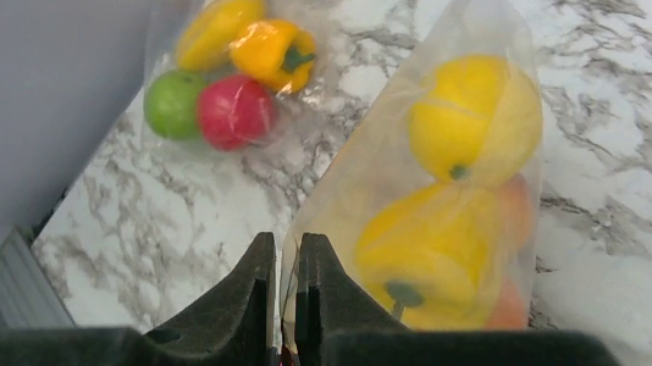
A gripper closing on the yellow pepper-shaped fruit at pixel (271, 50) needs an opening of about 8 centimetres.
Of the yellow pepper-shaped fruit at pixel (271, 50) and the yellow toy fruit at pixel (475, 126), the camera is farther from the yellow pepper-shaped fruit.
